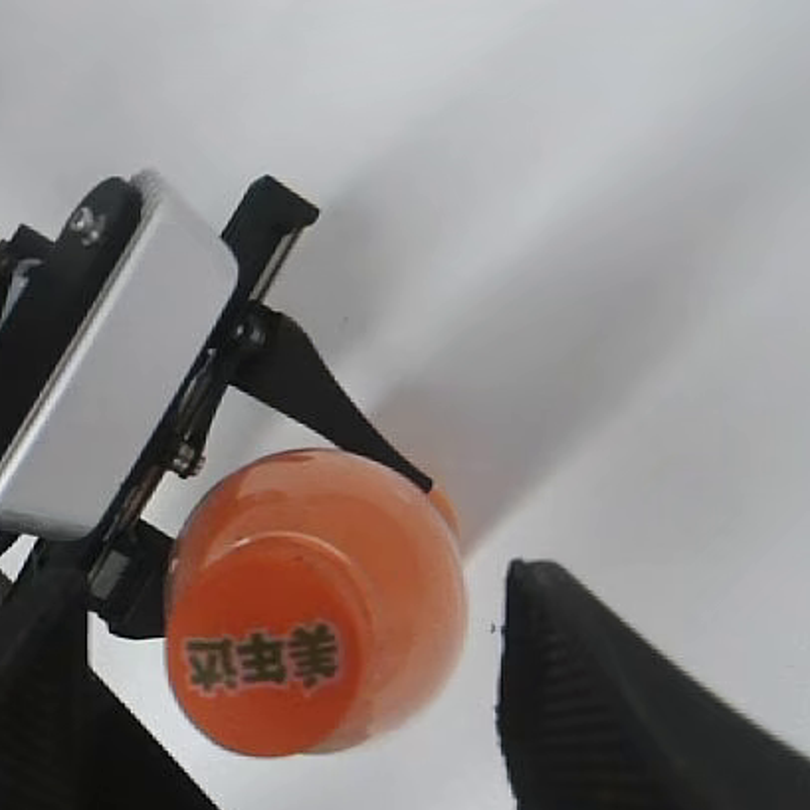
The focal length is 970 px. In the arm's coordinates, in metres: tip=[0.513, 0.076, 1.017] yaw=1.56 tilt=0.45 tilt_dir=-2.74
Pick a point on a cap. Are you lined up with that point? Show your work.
Cap: at (264, 664)
Going straight down, the gripper lands at: (315, 620)
Offset right in the image ≈ -0.007 m
Offset up in the image ≈ -0.006 m
Image right, in the arm's axes = (cos(yaw), sin(yaw)) = (cos(1.56), sin(1.56)) = (0.011, 1.000)
Image up, in the arm's axes = (-sin(yaw), cos(yaw)) = (-1.000, 0.011)
Move = offset right × image right + offset up × image up = -0.007 × (0.011, 1.000) + (-0.006) × (-1.000, 0.011) = (0.006, -0.007) m
New position = tip + move = (0.513, 0.076) + (0.006, -0.007) = (0.519, 0.069) m
Distance to move = √(0.006² + (-0.007)²) = 0.009 m
Lined up (within 0.02 m)? 0.009 < 0.02, so yes
